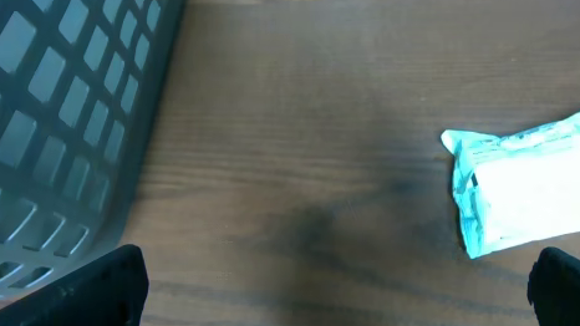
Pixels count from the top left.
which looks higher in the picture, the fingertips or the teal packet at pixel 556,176 The teal packet at pixel 556,176
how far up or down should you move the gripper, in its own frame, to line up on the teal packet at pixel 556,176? 60 mm down
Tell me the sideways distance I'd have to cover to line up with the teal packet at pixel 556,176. 131 mm to the right
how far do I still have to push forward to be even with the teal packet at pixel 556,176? Approx. 131 mm
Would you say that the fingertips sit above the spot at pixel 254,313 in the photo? Yes
